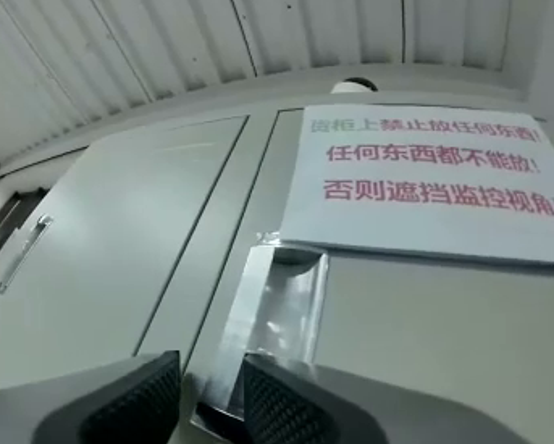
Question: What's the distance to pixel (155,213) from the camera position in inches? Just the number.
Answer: 7.0

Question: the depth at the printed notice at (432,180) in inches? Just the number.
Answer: 5.9

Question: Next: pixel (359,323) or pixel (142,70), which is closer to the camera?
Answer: pixel (359,323)

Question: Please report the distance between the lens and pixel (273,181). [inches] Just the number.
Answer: 6.8

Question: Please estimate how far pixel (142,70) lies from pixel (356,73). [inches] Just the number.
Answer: 48.0

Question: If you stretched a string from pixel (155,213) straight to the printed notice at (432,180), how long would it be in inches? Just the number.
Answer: 7.8

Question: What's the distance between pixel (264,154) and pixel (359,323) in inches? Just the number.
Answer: 5.6

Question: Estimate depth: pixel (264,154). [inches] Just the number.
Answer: 7.8

